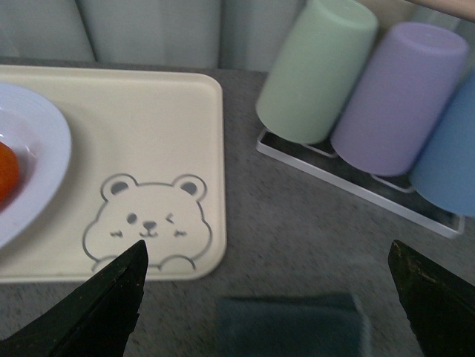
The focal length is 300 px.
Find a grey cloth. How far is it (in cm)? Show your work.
Location: (325, 325)
Edges: (217, 325), (368, 325)
Apparent size = 368 - 217 = 151 px
True size ≈ 11.8 cm
Distance = focal length * true size / apparent size = 300 * 11.8 / 151 = 23.4 cm
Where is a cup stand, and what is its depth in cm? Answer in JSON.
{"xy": [393, 193], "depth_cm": 31.8}
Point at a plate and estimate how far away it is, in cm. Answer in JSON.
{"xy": [33, 126], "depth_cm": 30.7}
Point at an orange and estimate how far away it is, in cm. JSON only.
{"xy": [9, 161], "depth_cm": 24.9}
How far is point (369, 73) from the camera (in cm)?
23.1
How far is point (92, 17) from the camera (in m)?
0.373
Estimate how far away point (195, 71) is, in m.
0.431
